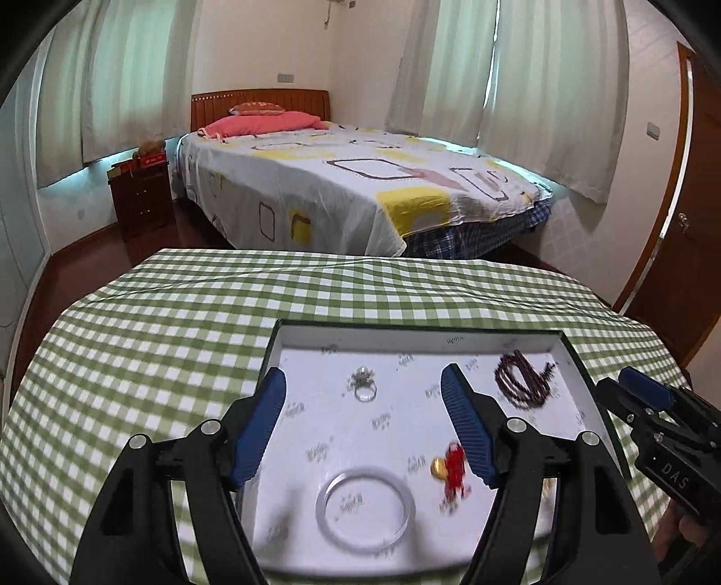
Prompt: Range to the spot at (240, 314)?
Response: From where the picture was taken, the spot at (240, 314) is about 11.6 in away.

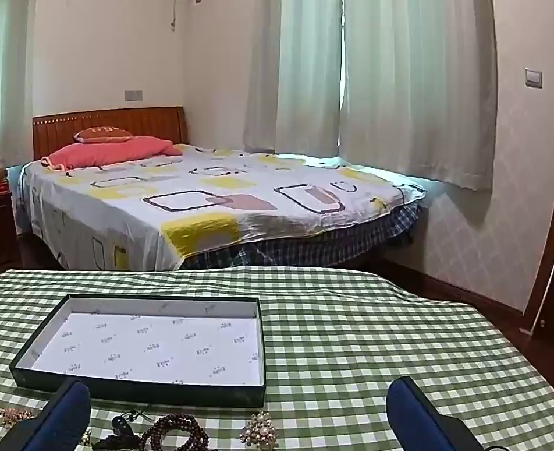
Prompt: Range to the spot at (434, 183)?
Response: From where the picture was taken, the spot at (434, 183) is about 69.0 in away.

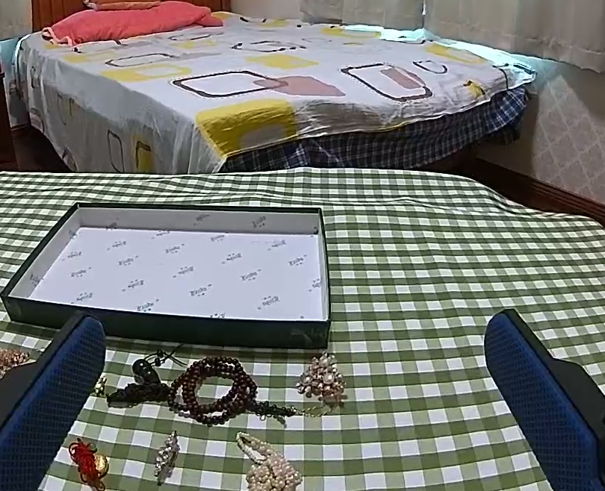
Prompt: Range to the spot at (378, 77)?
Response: From where the picture was taken, the spot at (378, 77) is about 48.8 in away.

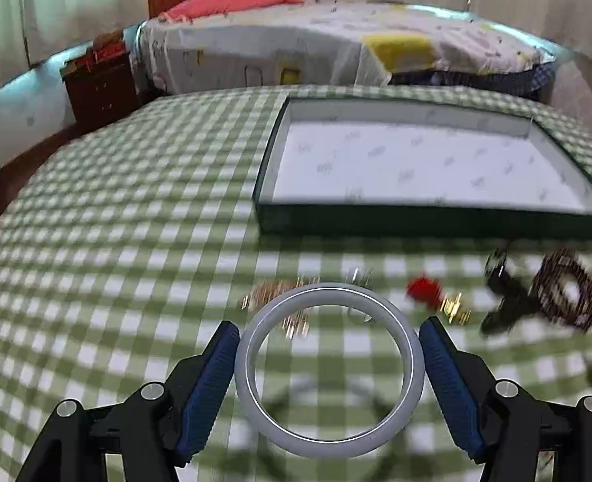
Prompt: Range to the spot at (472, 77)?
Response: From where the picture was taken, the spot at (472, 77) is about 30.2 in away.

